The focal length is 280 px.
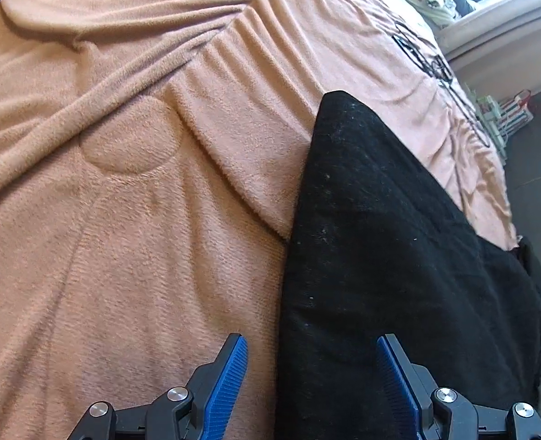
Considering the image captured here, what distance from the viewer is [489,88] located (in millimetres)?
1186

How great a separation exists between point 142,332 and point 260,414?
0.216 feet

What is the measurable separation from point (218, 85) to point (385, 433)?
0.725ft

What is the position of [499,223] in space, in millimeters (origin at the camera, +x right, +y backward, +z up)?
(507, -480, 13)

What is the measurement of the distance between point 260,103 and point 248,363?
158mm

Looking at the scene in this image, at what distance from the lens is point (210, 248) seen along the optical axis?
12.8cm

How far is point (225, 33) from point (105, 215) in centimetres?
18.0

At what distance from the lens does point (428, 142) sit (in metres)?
0.328

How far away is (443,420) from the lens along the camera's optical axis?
5.2 centimetres

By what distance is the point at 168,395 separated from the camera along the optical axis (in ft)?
0.220

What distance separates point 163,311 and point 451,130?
510 mm

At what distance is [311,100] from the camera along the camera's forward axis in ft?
0.711

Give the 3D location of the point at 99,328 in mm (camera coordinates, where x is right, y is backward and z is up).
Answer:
(-68, -88, -38)

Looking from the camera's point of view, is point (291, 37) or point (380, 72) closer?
point (291, 37)

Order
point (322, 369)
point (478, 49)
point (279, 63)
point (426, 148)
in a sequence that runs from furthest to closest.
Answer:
point (478, 49) > point (426, 148) > point (279, 63) > point (322, 369)

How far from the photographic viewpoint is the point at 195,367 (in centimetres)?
10.3

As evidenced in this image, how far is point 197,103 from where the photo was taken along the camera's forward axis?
0.151 metres

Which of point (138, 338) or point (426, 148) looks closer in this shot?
point (138, 338)

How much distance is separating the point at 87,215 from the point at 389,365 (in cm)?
13.3

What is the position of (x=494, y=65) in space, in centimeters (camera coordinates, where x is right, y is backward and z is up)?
(120.2, -104.7, 96.1)

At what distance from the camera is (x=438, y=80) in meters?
0.485

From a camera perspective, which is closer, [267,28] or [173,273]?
[173,273]

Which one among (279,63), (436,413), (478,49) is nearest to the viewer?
(436,413)
